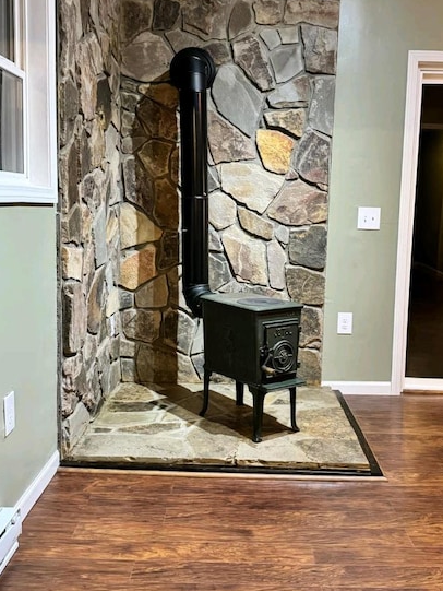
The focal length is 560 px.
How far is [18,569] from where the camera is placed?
1727 mm

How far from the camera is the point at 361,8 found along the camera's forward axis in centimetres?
293

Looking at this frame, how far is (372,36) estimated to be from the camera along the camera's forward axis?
9.69ft

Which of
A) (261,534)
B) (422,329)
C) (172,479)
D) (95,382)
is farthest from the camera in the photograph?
(422,329)

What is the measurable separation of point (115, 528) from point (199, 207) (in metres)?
1.57

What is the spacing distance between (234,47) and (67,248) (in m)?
1.52

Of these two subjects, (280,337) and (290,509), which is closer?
(290,509)

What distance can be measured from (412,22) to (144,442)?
8.45 ft

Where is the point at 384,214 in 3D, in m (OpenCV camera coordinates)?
(0.93, -0.46, 3.12)

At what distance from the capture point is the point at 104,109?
8.95ft

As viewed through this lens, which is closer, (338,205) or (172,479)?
(172,479)

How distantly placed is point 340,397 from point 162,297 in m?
1.16

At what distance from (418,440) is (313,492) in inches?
29.9

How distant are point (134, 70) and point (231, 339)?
1577 millimetres

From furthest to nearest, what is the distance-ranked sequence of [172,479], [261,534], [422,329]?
[422,329]
[172,479]
[261,534]

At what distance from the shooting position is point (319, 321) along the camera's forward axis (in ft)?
10.5

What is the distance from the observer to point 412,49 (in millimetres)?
2961

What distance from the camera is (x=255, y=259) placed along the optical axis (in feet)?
10.3

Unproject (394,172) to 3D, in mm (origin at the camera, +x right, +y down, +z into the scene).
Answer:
(974, -695, 3080)

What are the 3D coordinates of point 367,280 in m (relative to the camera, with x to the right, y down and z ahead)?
(0.84, -0.09, 3.19)

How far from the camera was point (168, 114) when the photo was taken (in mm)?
3034

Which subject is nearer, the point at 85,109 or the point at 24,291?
the point at 24,291

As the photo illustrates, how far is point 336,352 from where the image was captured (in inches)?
129
